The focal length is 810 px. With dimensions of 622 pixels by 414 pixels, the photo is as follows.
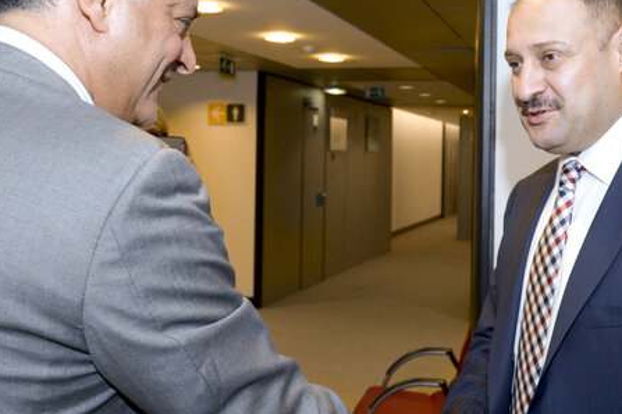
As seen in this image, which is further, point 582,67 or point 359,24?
point 359,24

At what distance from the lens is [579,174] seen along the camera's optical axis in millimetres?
1741

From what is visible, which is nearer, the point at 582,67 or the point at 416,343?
the point at 582,67

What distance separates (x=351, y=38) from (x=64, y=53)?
19.9 ft

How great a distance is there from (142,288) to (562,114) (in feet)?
3.37

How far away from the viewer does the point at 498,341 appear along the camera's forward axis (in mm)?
1820

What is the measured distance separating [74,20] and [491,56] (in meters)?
1.77

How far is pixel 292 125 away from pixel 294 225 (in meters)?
1.30

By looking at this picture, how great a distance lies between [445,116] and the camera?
68.0ft

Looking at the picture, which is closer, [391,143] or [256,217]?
[256,217]

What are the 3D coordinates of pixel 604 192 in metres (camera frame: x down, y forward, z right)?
(-0.03, 1.67, 0.60)

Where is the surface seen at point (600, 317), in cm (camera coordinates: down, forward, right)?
(21, 153, 54)

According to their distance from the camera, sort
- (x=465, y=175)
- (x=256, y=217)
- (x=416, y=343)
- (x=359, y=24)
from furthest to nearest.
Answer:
1. (x=465, y=175)
2. (x=256, y=217)
3. (x=416, y=343)
4. (x=359, y=24)

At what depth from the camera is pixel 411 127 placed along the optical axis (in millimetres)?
18760

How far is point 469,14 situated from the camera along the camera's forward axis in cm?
584

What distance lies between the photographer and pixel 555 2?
1661mm

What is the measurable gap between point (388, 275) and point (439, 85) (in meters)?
2.85

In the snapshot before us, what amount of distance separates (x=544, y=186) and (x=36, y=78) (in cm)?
125

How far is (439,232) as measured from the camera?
18.8m

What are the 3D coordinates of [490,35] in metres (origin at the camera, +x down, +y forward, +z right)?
(-0.56, 2.65, 0.58)

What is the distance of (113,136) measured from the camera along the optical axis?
3.37 ft

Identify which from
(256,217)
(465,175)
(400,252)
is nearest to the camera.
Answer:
(256,217)

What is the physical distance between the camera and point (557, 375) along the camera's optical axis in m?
1.58
